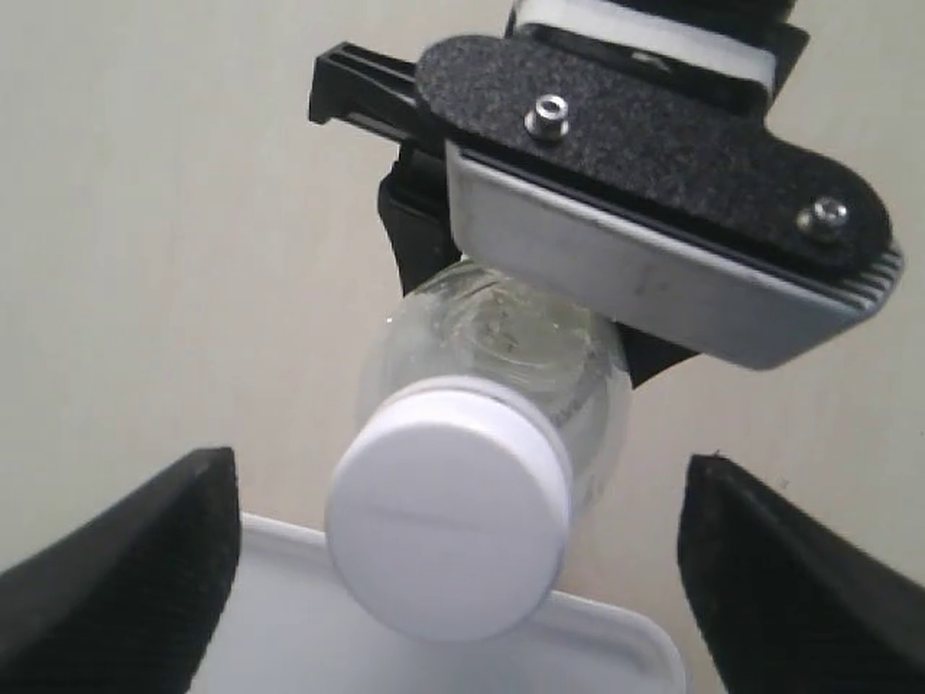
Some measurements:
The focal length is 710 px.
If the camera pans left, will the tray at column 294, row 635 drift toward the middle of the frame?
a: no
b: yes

b

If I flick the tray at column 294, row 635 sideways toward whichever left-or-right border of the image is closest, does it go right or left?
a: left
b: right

a

